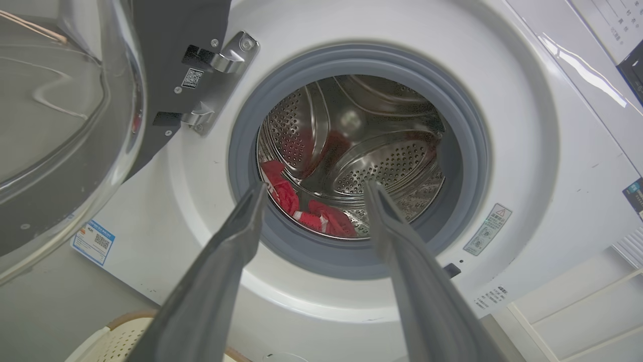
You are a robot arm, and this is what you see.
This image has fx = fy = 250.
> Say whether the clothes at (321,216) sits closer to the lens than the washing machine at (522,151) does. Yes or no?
No.
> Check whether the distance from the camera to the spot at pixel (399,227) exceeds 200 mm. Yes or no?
No.
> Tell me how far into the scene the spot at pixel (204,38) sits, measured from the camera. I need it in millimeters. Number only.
222
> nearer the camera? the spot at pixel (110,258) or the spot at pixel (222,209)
spot at pixel (222,209)
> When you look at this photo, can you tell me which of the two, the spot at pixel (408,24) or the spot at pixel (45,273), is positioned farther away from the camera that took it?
spot at pixel (45,273)
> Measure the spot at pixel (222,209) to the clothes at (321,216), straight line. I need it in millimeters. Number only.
224
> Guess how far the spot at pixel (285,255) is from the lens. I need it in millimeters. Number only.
413
